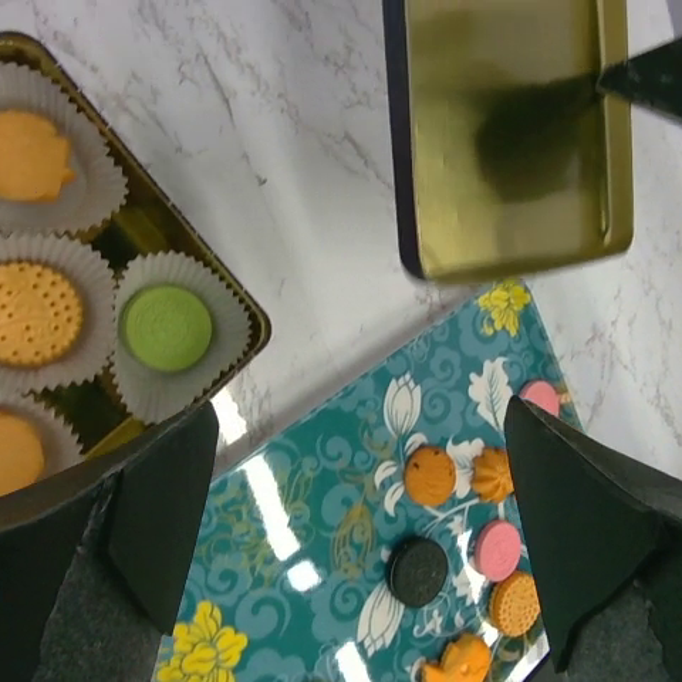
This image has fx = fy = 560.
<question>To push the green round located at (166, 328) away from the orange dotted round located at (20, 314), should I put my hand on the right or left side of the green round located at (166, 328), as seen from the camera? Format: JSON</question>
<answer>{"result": "left"}</answer>
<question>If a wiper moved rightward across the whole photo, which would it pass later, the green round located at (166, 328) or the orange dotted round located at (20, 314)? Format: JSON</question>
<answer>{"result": "the green round"}</answer>
